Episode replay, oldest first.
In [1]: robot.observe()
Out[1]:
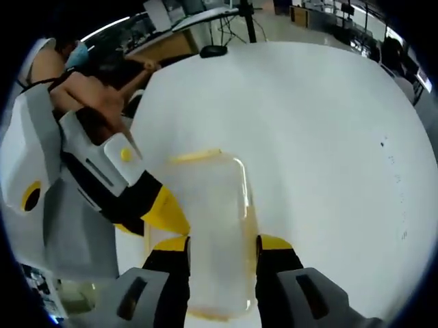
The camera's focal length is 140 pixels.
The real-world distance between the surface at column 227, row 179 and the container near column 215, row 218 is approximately 6 cm.
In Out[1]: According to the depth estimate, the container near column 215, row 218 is 19 cm from the camera.
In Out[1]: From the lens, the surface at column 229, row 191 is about 20 cm away.
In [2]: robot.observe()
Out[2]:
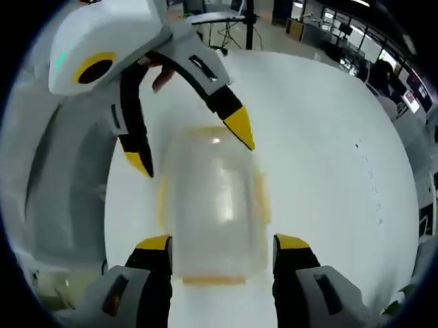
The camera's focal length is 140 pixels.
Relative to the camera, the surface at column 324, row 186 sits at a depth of 22 cm.
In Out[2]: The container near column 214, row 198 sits 22 cm from the camera.
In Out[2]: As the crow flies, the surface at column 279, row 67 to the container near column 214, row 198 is 48 cm.
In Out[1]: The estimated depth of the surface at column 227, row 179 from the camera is 21 cm.
